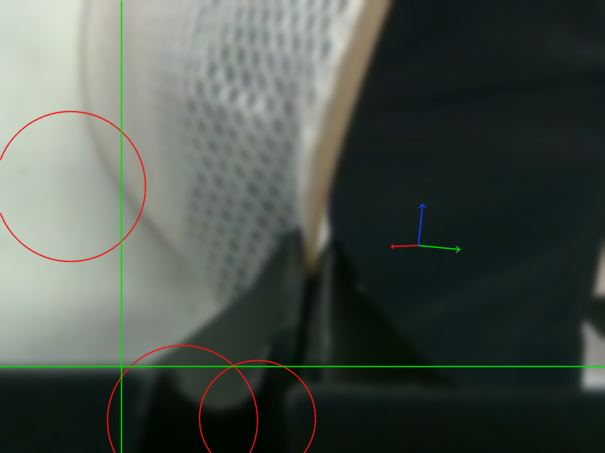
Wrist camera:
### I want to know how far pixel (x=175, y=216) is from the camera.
18.4 cm.

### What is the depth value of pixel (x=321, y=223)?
13.2 cm.

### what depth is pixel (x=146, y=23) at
17.6 cm.

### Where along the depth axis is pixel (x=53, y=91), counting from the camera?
23.4 cm.

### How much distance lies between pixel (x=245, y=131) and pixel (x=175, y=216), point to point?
4.9 cm.

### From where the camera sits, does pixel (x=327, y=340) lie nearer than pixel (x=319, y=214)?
Yes.

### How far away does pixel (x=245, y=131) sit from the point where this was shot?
14.3 cm.

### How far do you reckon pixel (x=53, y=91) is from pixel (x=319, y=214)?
14.2 cm.

